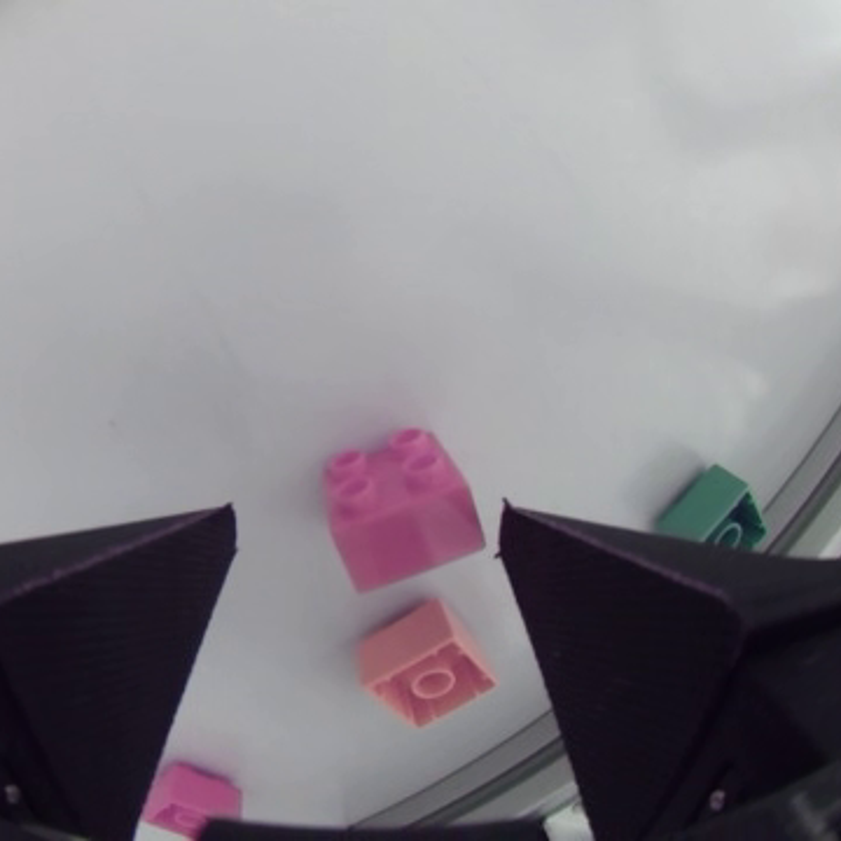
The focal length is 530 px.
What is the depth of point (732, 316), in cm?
14.3
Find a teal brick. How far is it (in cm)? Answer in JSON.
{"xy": [713, 505], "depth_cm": 14.1}
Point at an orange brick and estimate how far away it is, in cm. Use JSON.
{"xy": [426, 659], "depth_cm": 14.0}
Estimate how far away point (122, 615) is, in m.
0.063
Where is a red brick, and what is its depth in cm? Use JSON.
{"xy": [405, 505], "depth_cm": 10.9}
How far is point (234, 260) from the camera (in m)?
0.121
